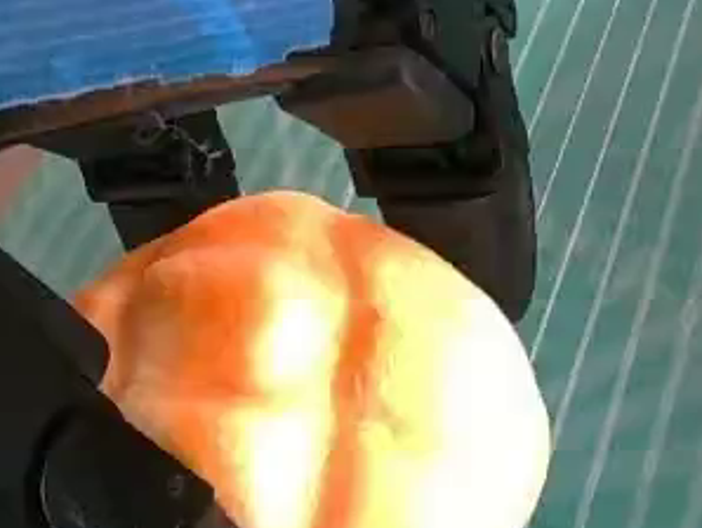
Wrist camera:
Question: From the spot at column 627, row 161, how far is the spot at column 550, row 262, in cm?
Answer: Roughly 3.4 cm in a straight line.

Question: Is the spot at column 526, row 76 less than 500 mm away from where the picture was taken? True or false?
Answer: True.

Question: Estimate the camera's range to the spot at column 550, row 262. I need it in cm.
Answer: Estimated at 21.4 cm.

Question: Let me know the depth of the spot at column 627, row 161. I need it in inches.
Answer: Its depth is about 8.9 in.

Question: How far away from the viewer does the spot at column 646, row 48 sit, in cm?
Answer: Around 24.3 cm.

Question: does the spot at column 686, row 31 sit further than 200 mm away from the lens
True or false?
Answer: True.

